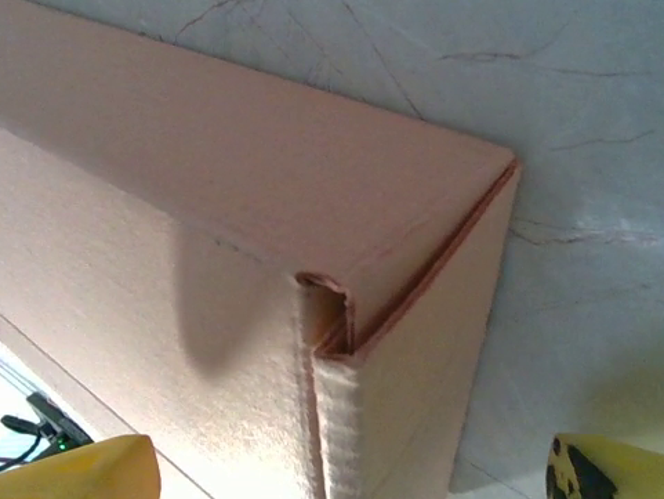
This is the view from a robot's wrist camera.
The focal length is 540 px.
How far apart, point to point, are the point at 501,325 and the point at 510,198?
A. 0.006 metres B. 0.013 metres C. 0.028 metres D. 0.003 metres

C. 0.028 metres

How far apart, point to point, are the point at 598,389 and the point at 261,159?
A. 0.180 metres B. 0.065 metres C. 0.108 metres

B. 0.065 metres

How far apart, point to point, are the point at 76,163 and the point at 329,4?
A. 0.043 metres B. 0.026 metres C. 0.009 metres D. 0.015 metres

A. 0.043 metres

